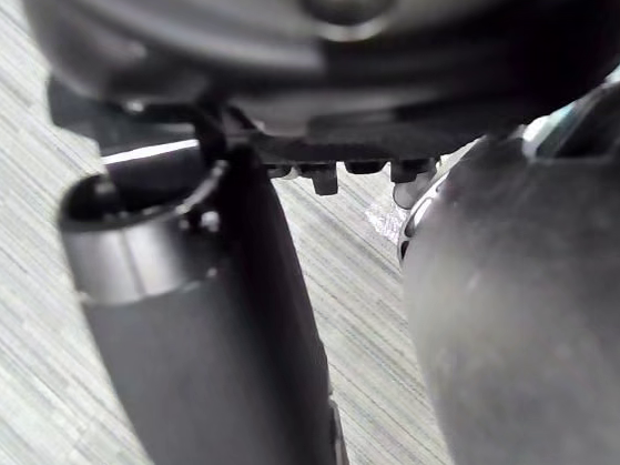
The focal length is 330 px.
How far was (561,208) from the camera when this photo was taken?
0.338ft

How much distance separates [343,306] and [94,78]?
2.299 ft

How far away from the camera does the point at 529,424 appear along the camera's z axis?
85 millimetres

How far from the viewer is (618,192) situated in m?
0.091

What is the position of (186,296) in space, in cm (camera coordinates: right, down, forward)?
(-1.6, 0.9, 4.4)

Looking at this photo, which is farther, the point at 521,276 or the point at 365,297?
the point at 365,297

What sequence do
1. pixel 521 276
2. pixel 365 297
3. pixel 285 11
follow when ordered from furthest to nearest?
pixel 365 297 → pixel 521 276 → pixel 285 11

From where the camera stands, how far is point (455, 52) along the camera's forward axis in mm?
42

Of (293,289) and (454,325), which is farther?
(454,325)

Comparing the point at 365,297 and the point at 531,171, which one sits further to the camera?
the point at 365,297

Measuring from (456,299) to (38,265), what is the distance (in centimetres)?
108.0

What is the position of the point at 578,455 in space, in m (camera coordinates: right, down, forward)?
(0.062, 0.051, 0.072)

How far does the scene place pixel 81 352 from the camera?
0.926 meters

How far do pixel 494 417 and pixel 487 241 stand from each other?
6.0 cm

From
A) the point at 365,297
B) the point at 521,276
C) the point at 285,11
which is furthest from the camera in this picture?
the point at 365,297

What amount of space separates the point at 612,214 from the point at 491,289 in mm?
39

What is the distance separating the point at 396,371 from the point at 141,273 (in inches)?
30.40

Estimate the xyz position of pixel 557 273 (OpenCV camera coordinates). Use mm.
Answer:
(70, 12, 92)

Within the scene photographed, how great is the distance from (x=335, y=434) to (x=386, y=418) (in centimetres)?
80.1

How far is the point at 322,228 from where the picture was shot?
68.1 centimetres

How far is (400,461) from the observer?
77.8cm

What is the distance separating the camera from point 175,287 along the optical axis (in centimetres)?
4.4

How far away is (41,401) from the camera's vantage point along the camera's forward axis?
1.021 metres
